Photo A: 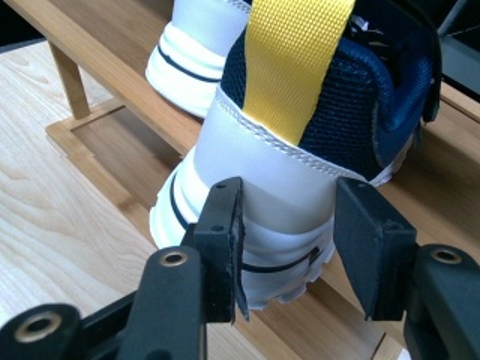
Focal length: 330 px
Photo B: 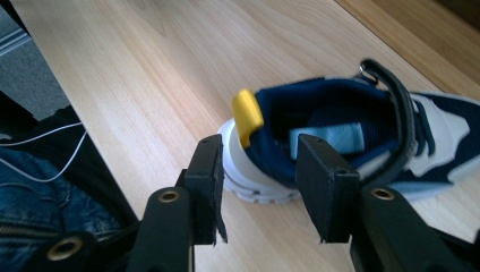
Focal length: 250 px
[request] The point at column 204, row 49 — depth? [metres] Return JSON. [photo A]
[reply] {"estimate_m": 0.178}
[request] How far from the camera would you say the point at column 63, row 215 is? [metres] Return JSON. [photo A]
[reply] {"estimate_m": 0.358}
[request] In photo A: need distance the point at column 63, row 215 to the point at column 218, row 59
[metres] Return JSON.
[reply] {"estimate_m": 0.271}
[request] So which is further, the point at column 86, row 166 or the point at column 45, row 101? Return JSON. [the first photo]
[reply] {"estimate": "point at column 45, row 101"}
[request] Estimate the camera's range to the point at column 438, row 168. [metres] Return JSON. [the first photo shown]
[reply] {"estimate_m": 0.212}
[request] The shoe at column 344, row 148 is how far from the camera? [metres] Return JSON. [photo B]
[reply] {"estimate_m": 0.165}
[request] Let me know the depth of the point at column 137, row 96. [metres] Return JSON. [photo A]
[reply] {"estimate_m": 0.203}
